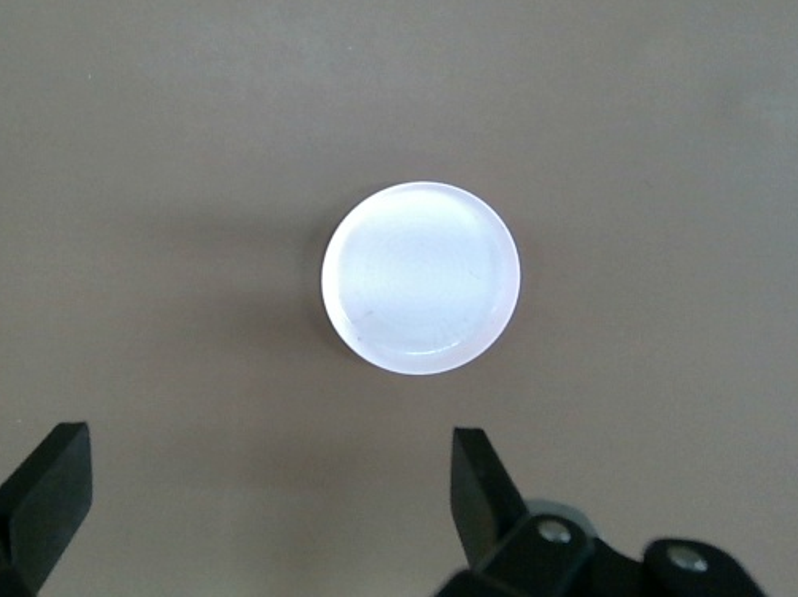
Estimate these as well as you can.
* **sideways alignment to the plate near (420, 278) (cm; count right as positive):** 11
* **the plate forward separation from the jaw tips along the gripper's axis (cm):** 42
